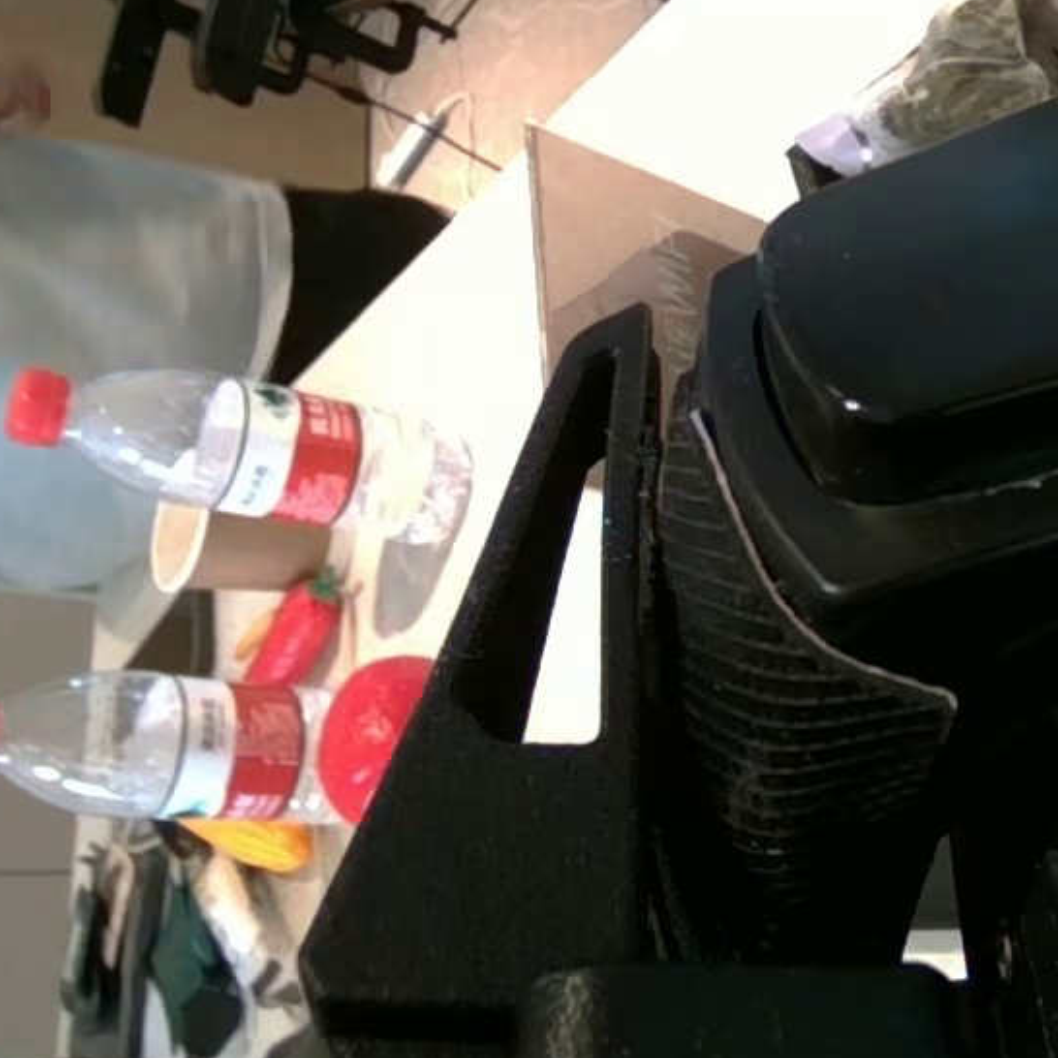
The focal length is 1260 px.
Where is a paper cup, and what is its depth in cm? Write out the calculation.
Location: (217, 551)
Edges: (149, 546), (320, 567)
Apparent size = √((320 - 149)² + (567 - 546)²) = 172 px
Real size ≈ 9.9 cm
Depth = focal length × real size / apparent size = 1260 × 9.9 / 172 = 72.5 cm
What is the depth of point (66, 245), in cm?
87.3
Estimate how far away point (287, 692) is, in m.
0.608
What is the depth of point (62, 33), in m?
3.178
